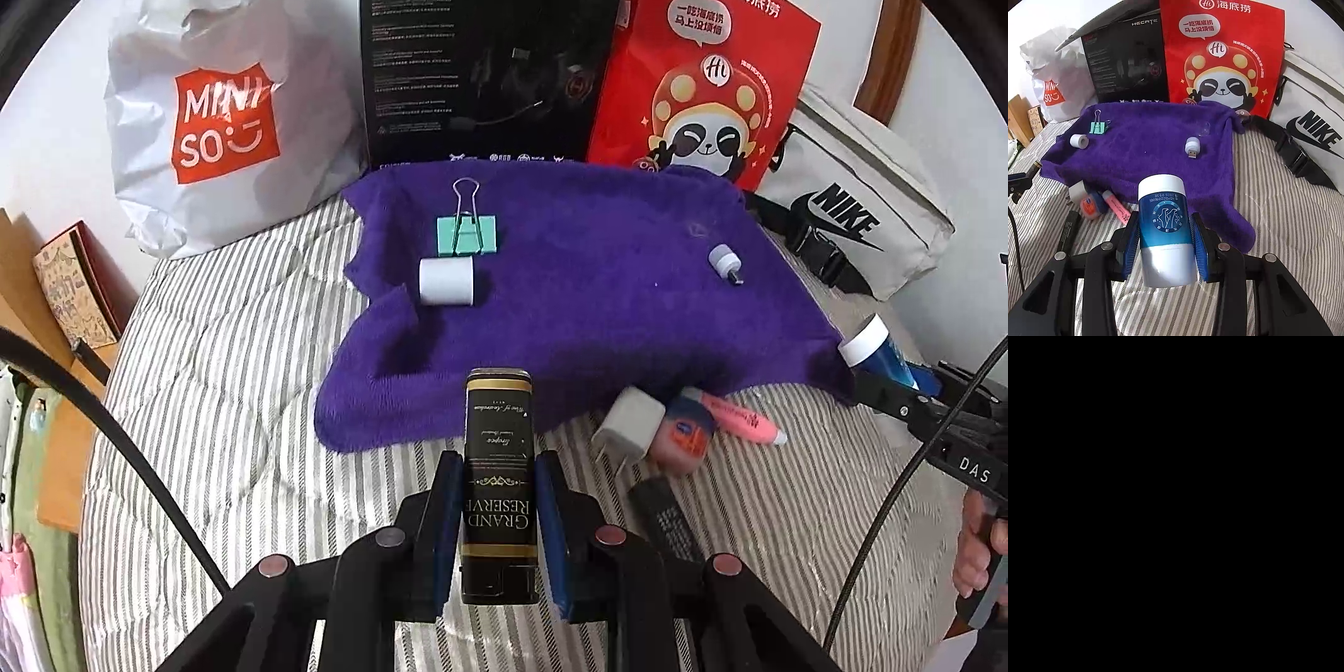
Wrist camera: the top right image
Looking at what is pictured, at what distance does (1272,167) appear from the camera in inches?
9.51

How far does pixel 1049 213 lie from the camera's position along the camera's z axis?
19.7cm

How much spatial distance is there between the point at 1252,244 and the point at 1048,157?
361mm

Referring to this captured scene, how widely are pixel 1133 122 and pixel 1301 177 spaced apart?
0.36 m

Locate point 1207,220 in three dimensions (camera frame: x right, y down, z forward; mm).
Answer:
(37, 60, 172)

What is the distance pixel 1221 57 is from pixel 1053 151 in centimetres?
36.9

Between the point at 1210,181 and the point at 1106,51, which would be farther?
the point at 1106,51

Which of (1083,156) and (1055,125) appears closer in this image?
(1083,156)

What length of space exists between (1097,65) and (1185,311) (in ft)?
1.62

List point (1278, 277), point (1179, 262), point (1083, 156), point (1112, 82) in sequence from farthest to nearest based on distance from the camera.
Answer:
point (1112, 82)
point (1083, 156)
point (1179, 262)
point (1278, 277)

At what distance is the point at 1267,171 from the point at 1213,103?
16.2 cm

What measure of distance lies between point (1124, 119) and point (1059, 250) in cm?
29.5

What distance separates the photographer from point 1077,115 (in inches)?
15.28

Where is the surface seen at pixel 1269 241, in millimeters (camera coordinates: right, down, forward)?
(121, 91, 162)

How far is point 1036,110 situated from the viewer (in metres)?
0.54

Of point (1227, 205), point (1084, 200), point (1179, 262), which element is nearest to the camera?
point (1179, 262)

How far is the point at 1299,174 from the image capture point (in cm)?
21.6

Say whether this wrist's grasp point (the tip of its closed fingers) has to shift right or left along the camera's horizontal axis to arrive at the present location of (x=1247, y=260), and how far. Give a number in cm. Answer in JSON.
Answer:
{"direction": "right", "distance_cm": 4.5}

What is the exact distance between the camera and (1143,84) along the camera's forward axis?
33.2 centimetres

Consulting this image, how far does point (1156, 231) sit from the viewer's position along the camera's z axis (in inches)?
3.55

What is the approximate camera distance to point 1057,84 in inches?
10.57

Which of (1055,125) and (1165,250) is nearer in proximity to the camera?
(1165,250)

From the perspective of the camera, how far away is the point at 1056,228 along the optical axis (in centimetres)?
18.0

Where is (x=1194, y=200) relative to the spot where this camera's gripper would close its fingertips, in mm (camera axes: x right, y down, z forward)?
(27, -8, 41)

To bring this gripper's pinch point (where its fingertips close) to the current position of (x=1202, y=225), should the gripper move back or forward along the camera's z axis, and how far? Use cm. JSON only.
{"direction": "back", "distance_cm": 3.0}

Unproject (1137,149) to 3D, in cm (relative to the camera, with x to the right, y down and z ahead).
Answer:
(-6.8, -3.2, 27.2)

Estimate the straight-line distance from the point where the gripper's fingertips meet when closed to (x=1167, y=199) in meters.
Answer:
0.04
